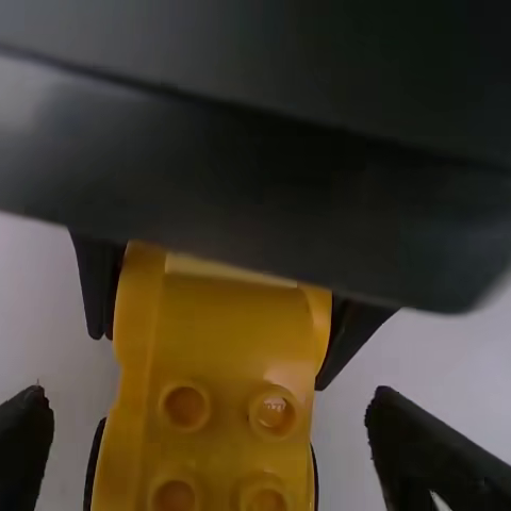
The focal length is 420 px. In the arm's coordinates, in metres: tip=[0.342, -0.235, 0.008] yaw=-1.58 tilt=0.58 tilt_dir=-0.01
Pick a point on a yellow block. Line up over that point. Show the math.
Yellow block: pixel (221, 353)
Spot straight below the gripper: (206, 410)
Offset right in the picture ≈ 0.003 m
Offset up in the picture ≈ 0.014 m
Picture right, in the arm's axes = (cos(yaw), sin(yaw)) = (cos(-1.58), sin(-1.58)) = (-0.009, -1.000)
Picture up, in the arm's axes = (-sin(yaw), cos(yaw)) = (1.000, -0.009)
Move = offset right × picture right + offset up × picture up = 0.003 × (-0.009, -1.000) + 0.014 × (1.000, -0.009) = (0.014, -0.003) m
Goal = tip + move = (0.342, -0.235) + (0.014, -0.003) = (0.356, -0.238) m
Length of the move = √(0.014² + (-0.003)²) = 0.014 m
Lined up to begin with (within 0.02 m)? 0.014 < 0.02, so yes
